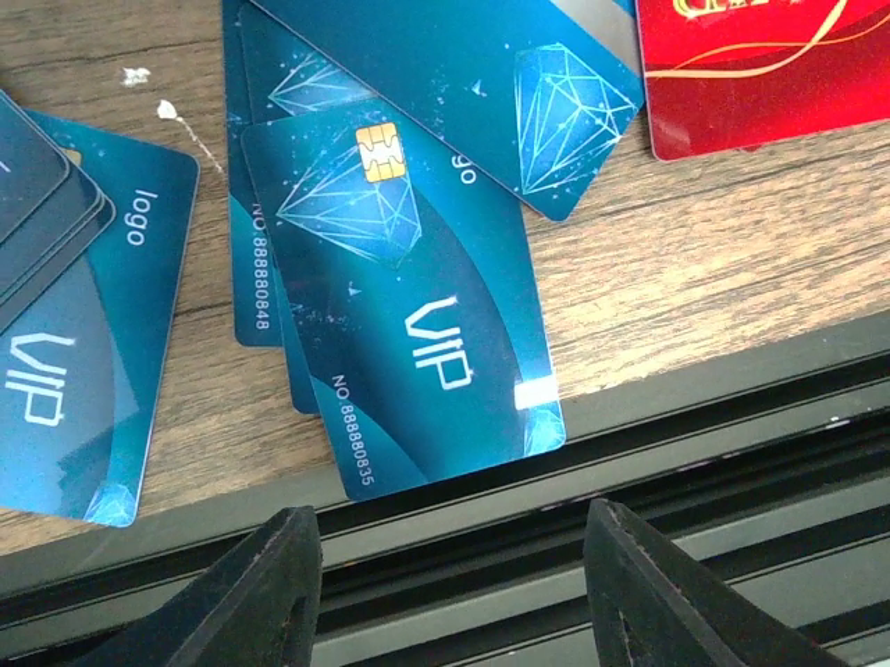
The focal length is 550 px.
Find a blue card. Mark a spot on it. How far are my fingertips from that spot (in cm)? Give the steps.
Where the fingertips would meet: pixel (454, 536), depth ≈ 9.5 cm
Blue card: pixel (81, 357), depth ≈ 11.6 cm
Ahead = object depth - fingertip depth = 11.6 - 9.5 = 2.1 cm
Right of the fingertips ≈ -8.0 cm
Down from the fingertips ≈ -3.0 cm
Distance = sqrt(ahead^2 + right^2 + down^2) = sqrt(2.1^2 + (-8.0)^2 + (-3.0)^2) = 8.8 cm
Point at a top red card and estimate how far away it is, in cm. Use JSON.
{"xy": [743, 72], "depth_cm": 11.9}
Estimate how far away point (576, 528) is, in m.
0.151
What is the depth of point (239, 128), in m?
0.111
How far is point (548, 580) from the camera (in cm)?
13.9
